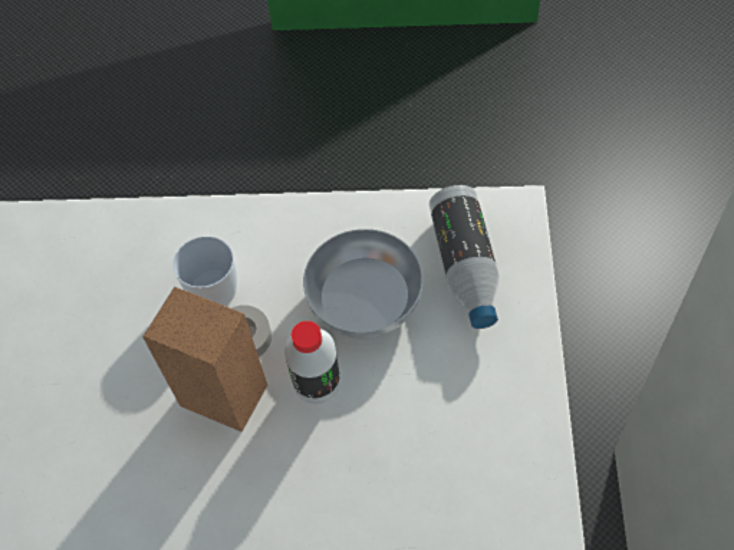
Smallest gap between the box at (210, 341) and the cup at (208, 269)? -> Approximately 6 cm.
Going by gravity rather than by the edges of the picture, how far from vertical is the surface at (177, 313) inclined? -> Approximately 90°.
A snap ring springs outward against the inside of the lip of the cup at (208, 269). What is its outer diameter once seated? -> Approximately 6 cm.
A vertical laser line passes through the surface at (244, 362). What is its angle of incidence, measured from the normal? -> Approximately 90°.
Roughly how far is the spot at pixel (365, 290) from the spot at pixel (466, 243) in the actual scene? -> Approximately 13 cm.
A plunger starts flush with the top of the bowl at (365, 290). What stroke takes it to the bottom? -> Approximately 3 cm.
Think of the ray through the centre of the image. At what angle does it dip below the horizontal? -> Approximately 59°.
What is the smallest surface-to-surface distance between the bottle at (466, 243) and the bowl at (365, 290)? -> Approximately 3 cm.
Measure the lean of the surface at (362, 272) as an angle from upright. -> Approximately 90°.
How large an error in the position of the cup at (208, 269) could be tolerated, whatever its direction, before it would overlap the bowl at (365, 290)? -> Approximately 8 cm.
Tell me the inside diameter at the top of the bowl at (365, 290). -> Approximately 13 cm.
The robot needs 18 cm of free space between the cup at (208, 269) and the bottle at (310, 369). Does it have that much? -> No.
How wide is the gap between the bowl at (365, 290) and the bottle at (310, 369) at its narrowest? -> Approximately 2 cm.
